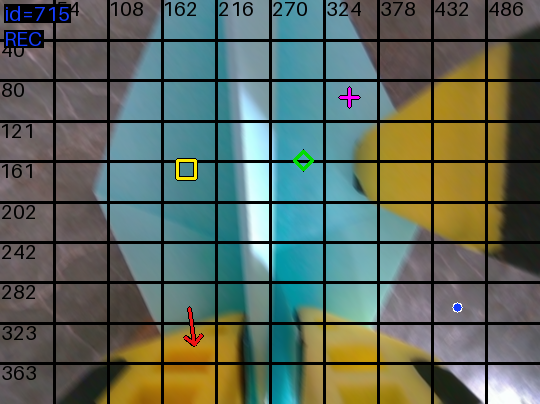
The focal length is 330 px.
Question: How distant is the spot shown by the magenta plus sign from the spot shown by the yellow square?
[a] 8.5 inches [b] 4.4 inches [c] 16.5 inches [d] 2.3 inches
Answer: [d] 2.3 inches

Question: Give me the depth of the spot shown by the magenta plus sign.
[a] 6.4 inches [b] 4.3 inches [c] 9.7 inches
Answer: [b] 4.3 inches

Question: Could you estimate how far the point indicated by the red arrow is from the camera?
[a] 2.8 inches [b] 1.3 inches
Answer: [a] 2.8 inches

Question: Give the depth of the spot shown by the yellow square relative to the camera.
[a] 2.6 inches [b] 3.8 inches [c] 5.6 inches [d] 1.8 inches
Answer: [b] 3.8 inches

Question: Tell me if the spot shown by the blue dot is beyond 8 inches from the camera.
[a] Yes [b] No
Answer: [b] No

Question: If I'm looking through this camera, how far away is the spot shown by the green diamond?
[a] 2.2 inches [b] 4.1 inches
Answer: [b] 4.1 inches

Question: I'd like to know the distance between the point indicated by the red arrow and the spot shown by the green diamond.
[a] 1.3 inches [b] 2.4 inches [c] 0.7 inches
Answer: [b] 2.4 inches

